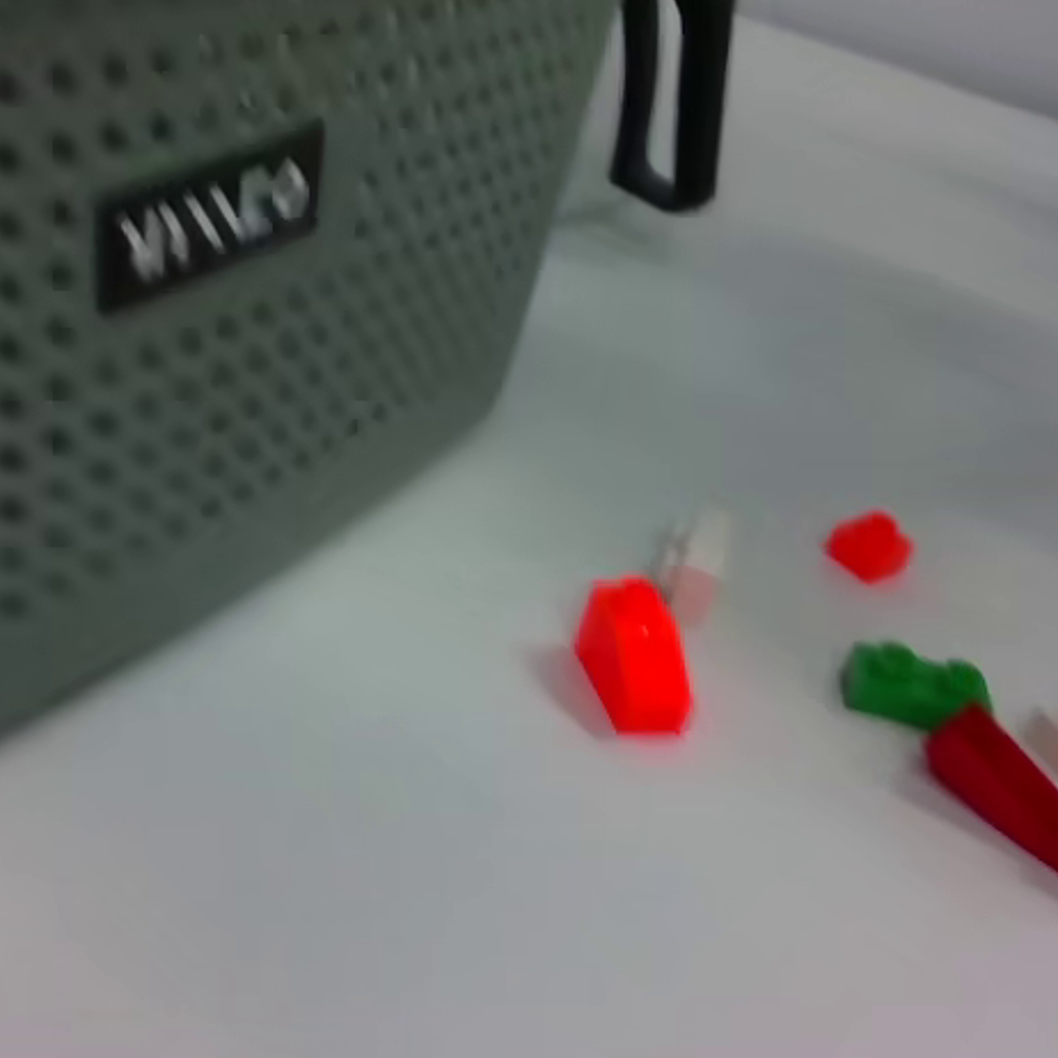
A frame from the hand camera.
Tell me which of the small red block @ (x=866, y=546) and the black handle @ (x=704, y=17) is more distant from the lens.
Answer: black handle
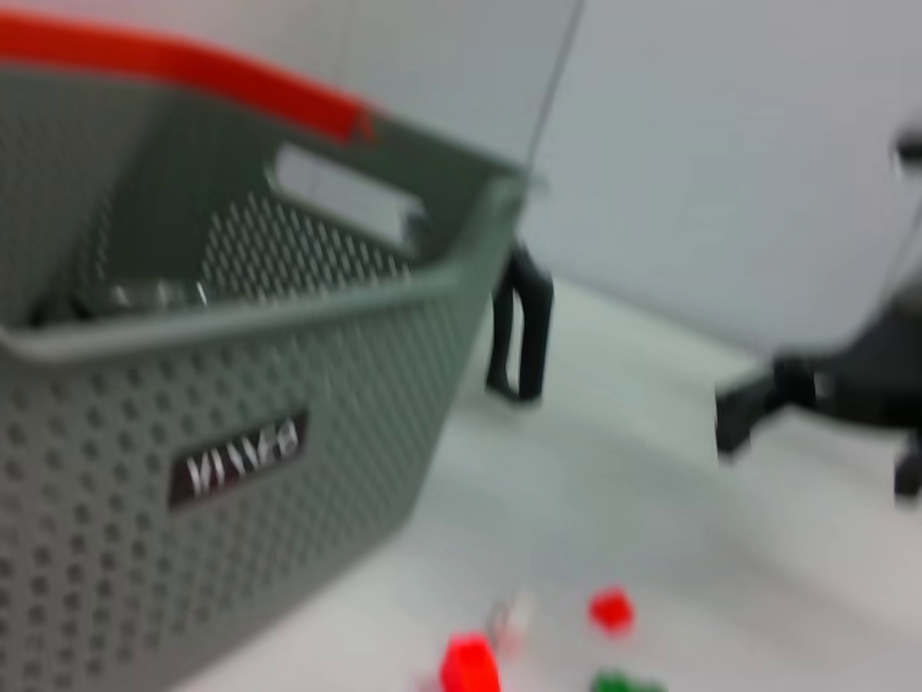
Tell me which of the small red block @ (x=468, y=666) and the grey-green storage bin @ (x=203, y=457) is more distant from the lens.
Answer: small red block
